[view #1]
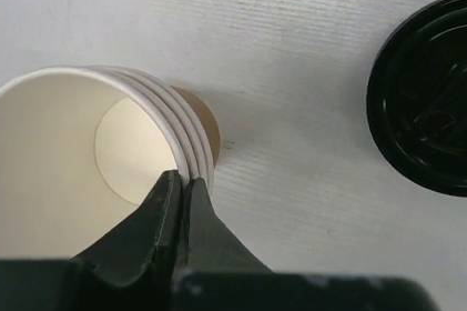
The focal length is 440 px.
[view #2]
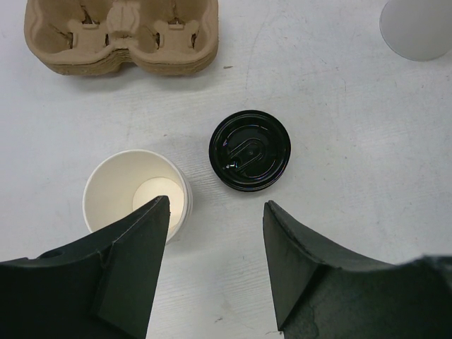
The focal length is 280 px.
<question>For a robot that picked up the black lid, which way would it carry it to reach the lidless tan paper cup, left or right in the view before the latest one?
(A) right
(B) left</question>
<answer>B</answer>
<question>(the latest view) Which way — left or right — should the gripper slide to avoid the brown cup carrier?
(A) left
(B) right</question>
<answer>B</answer>
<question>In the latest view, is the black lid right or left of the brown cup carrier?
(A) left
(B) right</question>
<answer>B</answer>
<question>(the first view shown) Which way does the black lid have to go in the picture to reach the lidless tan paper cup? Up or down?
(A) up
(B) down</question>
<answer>B</answer>
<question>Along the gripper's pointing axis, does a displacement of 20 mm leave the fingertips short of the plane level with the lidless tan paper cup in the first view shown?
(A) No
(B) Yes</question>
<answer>B</answer>
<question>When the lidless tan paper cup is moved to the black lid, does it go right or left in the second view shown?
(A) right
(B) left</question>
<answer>A</answer>
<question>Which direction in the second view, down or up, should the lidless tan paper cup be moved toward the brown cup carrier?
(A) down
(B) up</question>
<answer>B</answer>
